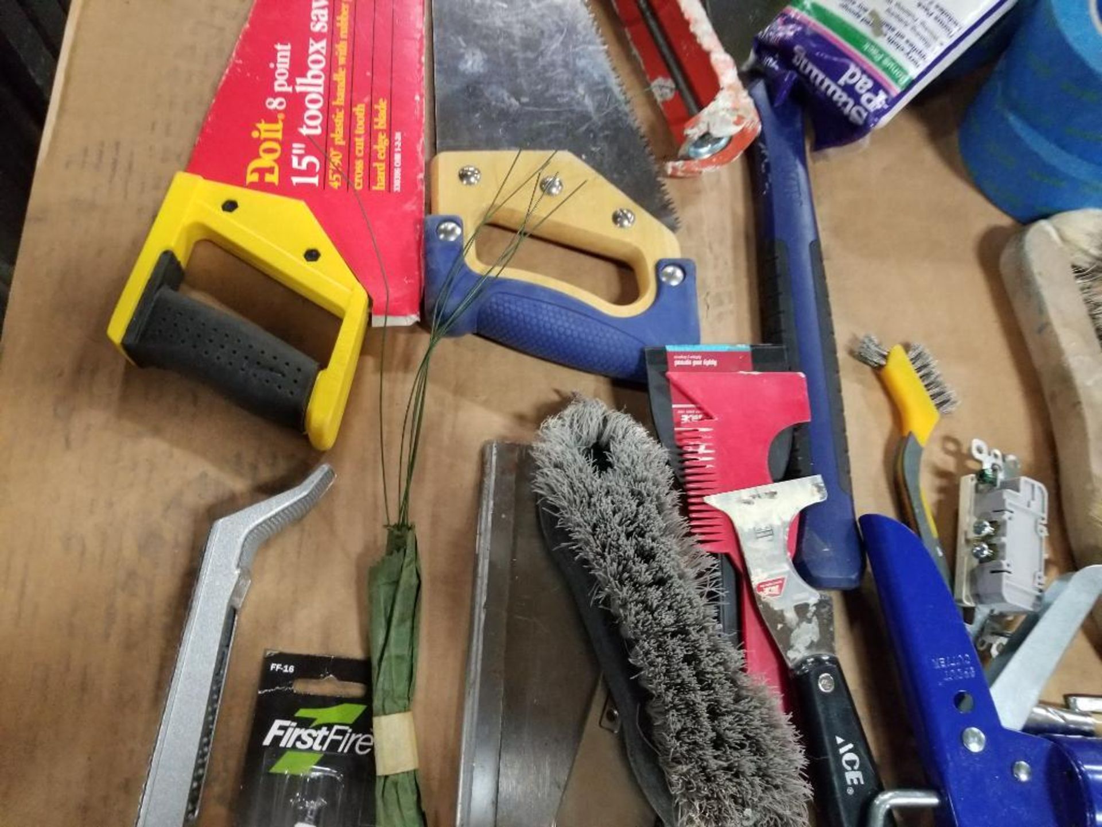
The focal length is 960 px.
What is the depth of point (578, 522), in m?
0.478
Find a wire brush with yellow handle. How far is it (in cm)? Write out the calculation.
Position in the image: (915, 425)
Edge pixels: (901, 345), (950, 586)
Apparent size = √((950 - 901)² + (586 - 345)²) = 246 px
Actual size ≈ 14.5 cm
Distance from the camera = focal length × actual size / apparent size = 960 × 14.5 / 246 = 56.6 cm
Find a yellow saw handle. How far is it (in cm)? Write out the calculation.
Position in the image: (233, 335)
Edge pixels: (158, 214), (343, 414)
Apparent size = √((343 - 158)² + (414 - 214)²) = 272 px
Actual size ≈ 14.3 cm
Distance from the camera = focal length × actual size / apparent size = 960 × 14.3 / 272 = 50.5 cm
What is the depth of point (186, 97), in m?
0.579
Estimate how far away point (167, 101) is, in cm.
57.7
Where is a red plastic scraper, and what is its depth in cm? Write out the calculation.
Position in the image: (736, 462)
Edge pixels: (726, 373), (786, 707)
Apparent size = √((786 - 726)² + (707 - 373)²) = 339 px
Actual size ≈ 18.3 cm
Distance from the camera = focal length × actual size / apparent size = 960 × 18.3 / 339 = 51.8 cm
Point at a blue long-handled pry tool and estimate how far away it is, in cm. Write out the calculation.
Position in the image: (802, 336)
Edge pixels: (763, 81), (838, 588)
Apparent size = √((838 - 763)² + (588 - 81)²) = 513 px
Actual size ≈ 30.0 cm
Distance from the camera = focal length × actual size / apparent size = 960 × 30.0 / 513 = 56.1 cm
